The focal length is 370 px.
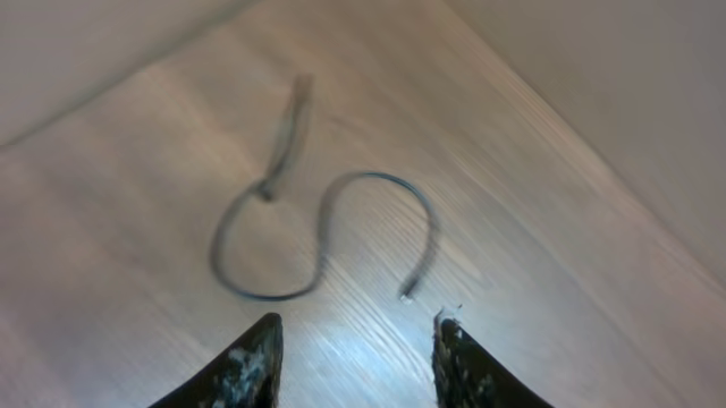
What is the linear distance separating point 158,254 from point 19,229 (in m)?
0.143

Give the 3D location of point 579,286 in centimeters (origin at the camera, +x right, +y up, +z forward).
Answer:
(27.6, -10.4, 46.9)

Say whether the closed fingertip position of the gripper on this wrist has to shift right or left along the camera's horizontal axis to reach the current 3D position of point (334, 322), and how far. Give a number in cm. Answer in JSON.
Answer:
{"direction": "left", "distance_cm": 3.3}

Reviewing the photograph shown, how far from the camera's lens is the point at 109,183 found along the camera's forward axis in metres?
0.413

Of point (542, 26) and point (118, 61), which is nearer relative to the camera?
point (118, 61)

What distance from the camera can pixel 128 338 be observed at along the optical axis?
378mm

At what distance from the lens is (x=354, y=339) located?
41.2cm

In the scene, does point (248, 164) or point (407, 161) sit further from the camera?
point (407, 161)

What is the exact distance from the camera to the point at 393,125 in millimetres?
486

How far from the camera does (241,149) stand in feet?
1.464

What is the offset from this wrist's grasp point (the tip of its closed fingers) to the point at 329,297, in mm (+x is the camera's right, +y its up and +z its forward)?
(-38, -72, 324)

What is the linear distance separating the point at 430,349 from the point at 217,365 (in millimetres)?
395

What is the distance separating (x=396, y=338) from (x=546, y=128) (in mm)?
358

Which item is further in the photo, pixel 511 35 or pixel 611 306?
pixel 511 35

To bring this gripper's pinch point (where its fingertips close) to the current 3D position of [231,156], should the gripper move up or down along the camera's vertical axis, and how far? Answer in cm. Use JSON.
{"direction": "up", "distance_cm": 9.1}

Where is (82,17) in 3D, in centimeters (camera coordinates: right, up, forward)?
(-27.7, 18.4, 35.8)

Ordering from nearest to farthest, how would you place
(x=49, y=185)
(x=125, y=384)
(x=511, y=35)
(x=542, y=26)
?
1. (x=125, y=384)
2. (x=49, y=185)
3. (x=542, y=26)
4. (x=511, y=35)

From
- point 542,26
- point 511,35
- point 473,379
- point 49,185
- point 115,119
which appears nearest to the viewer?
point 473,379

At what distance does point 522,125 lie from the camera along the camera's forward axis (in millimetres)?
517

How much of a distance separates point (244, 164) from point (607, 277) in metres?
0.485

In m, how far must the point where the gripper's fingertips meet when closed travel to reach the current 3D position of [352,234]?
0.346

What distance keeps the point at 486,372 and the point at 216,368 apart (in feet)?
0.157

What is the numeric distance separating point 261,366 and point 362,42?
50.7 cm

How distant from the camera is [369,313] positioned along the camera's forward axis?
0.421 m

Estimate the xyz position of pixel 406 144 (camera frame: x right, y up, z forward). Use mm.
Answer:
(55, 79, 482)

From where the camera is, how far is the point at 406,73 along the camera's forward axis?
1.672 ft

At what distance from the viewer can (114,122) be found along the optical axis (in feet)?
1.413
